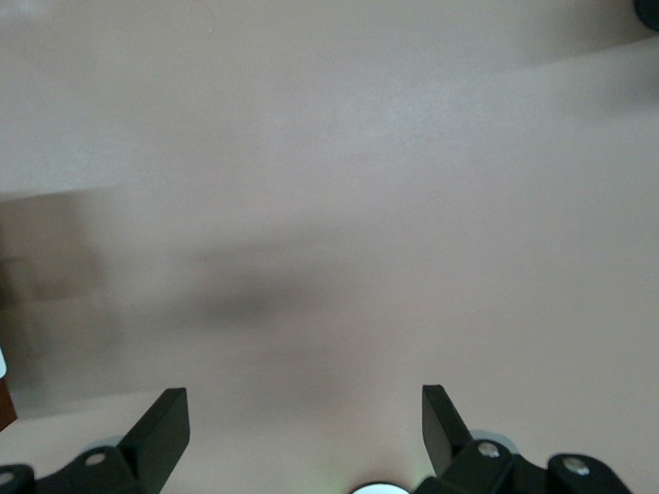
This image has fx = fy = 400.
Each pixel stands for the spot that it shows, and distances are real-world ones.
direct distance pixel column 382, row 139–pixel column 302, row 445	535 mm
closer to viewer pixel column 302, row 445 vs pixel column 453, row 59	pixel column 453, row 59
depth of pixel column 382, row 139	587 mm
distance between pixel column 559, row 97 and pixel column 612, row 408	518 mm
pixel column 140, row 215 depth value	621 mm
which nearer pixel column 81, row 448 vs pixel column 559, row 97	pixel column 559, row 97
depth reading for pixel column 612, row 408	666 mm
